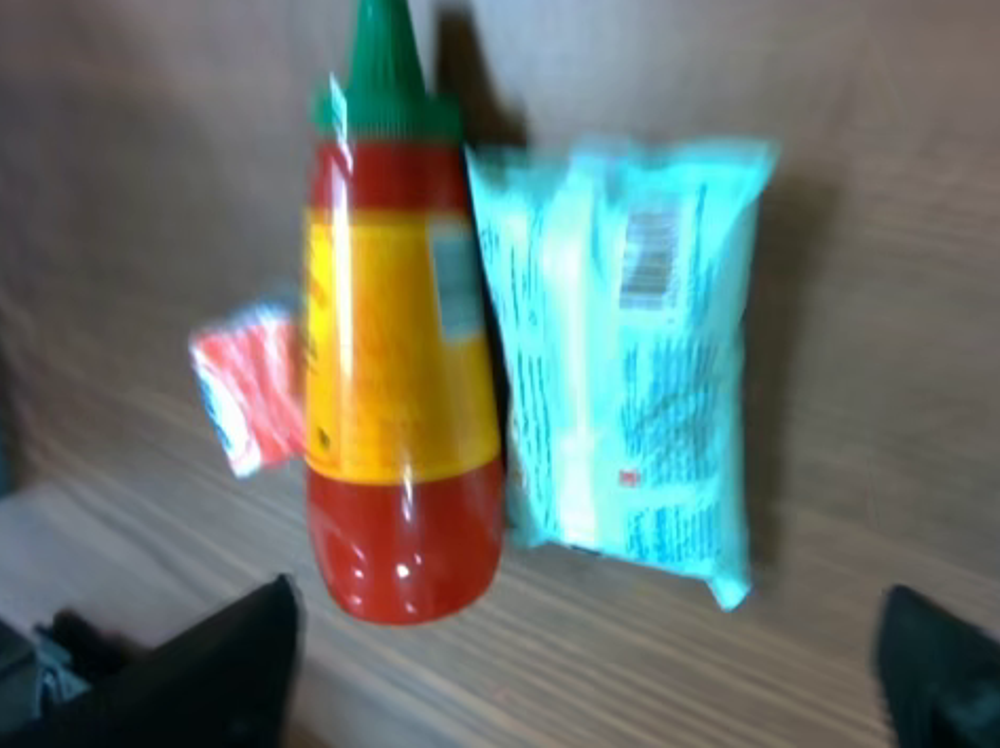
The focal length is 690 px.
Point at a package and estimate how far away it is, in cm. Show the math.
Position in the image: (244, 349)
Endpoints: (236, 315), (281, 462)
Size in pixels = √((281 − 236)² + (462 − 315)²) = 154 px
Physical size ≈ 5.6 cm
Depth = focal length × physical size ÷ size in pixels = 690 × 5.6 ÷ 154 = 25.1 cm
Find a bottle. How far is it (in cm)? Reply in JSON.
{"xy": [404, 429], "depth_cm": 19.1}
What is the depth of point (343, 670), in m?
0.33
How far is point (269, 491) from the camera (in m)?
0.31
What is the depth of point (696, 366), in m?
0.17
